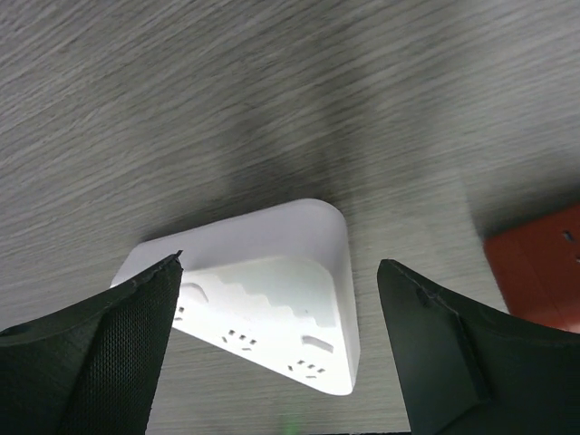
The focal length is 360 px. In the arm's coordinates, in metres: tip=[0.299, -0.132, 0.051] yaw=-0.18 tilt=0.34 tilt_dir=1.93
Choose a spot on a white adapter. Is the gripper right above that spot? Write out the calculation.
White adapter: pixel (266, 294)
Spot straight below the gripper: (282, 263)
Gap right in the picture ~ -0.005 m
Gap up in the picture ~ -0.011 m
Picture right, in the arm's axes = (cos(yaw), sin(yaw)) = (cos(-0.18), sin(-0.18)) = (0.984, -0.179)
Picture up, in the arm's axes = (-sin(yaw), cos(yaw)) = (0.179, 0.984)
Move = gap right * picture right + gap up * picture up = -0.005 * (0.984, -0.179) + (-0.011) * (0.179, 0.984) = (-0.007, -0.010) m
Goal = tip + move = (0.299, -0.132) + (-0.007, -0.010) = (0.292, -0.142) m
Length of the move = sqrt((-0.007)**2 + (-0.010)**2) = 0.012 m
Lined up (within 0.02 m)? 0.012 < 0.02, so yes
